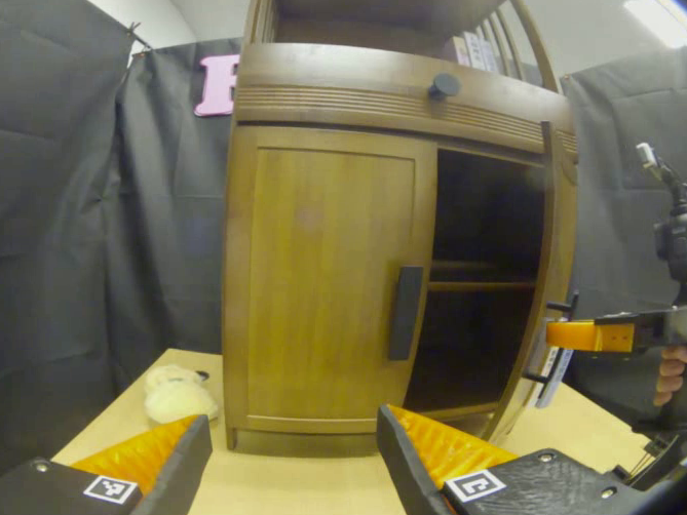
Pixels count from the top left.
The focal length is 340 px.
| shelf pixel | <484, 285> |
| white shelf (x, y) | White shelf not found. |
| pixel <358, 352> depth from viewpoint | 37.7 cm. |
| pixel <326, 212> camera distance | 34.2 cm. |
